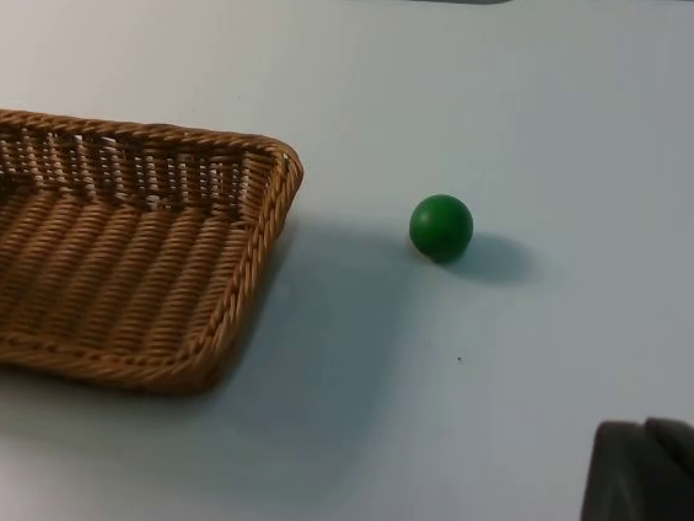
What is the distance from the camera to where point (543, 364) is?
17.92 inches

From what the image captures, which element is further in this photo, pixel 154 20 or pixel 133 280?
pixel 154 20

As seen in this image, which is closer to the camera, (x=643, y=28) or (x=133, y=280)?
(x=133, y=280)

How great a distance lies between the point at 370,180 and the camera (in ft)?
1.90

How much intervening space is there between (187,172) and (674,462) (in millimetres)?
473

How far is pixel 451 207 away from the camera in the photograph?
499mm

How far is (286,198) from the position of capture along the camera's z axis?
0.49 m

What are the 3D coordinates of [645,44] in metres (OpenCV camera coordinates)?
(0.264, -0.191, 0.667)

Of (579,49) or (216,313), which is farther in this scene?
(579,49)

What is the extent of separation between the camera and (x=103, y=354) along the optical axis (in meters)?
0.43

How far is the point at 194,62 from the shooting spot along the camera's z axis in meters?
0.71

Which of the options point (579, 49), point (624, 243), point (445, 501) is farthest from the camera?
point (579, 49)

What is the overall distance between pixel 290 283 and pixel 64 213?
188 mm

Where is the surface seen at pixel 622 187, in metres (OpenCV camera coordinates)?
(0.202, -0.054, 0.551)

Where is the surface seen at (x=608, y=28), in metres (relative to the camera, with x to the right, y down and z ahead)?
(0.238, -0.211, 0.687)

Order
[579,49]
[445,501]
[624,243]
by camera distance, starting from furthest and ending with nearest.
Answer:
[579,49], [624,243], [445,501]

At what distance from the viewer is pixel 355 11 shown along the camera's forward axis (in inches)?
29.29

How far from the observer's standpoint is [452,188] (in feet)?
1.86

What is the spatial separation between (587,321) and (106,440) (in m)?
0.30

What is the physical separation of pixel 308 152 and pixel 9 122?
221 millimetres

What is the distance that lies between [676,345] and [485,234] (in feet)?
0.48

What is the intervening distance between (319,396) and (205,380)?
0.07 m

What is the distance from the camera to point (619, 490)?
10.3 centimetres
